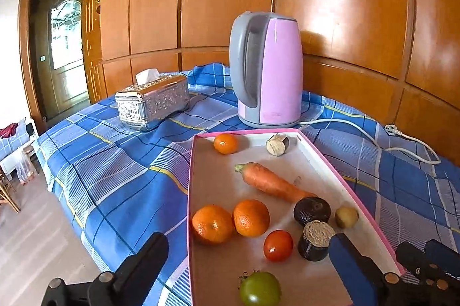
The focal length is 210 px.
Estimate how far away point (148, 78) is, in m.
0.413
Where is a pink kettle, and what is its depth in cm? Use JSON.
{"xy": [265, 44], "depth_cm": 31.5}
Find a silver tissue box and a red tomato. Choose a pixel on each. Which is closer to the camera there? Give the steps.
Silver tissue box: pixel (143, 106), depth: about 38.4 cm
Red tomato: pixel (278, 244), depth: about 17.5 cm
Depths: 17.5 < 38.4
Closer to the camera: red tomato
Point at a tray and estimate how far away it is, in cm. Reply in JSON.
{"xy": [313, 292], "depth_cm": 15.7}
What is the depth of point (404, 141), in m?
0.416
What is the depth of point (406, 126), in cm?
44.3
